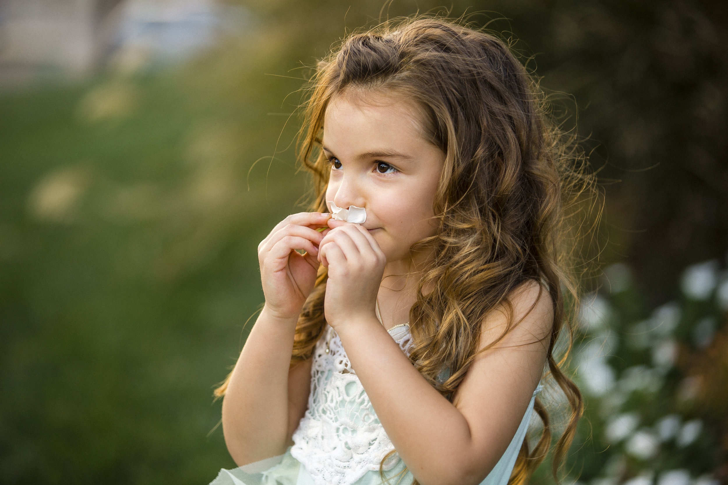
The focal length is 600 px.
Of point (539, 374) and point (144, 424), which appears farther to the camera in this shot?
point (144, 424)

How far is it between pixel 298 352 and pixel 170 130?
10.9 feet

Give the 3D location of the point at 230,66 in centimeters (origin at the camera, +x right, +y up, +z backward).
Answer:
(-83, 109, -373)

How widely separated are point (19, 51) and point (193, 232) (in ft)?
6.44

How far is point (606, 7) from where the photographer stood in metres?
2.82

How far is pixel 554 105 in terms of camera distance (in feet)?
8.91

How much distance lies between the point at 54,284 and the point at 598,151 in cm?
337

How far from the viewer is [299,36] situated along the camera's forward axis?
3.12 metres

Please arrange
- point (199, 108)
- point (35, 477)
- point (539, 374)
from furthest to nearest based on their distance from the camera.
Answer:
point (199, 108)
point (35, 477)
point (539, 374)

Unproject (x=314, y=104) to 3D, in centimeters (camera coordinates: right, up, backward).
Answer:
(-12, 33, -145)

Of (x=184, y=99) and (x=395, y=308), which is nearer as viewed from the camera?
(x=395, y=308)

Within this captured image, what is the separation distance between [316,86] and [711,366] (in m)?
1.85

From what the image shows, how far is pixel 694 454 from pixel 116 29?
440cm

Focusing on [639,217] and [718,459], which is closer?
[718,459]

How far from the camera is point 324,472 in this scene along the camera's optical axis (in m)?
1.29

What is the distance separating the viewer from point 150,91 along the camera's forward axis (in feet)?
14.3

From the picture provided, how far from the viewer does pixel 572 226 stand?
5.29 feet

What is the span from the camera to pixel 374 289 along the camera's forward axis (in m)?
1.13

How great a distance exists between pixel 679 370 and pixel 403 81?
180 cm

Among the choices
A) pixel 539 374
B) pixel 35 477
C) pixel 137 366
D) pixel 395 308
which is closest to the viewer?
pixel 539 374

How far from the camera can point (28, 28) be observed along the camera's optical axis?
14.1 ft

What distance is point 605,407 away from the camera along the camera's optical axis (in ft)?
7.32

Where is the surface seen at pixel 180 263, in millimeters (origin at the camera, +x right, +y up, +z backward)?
(-1170, -132, -3818)
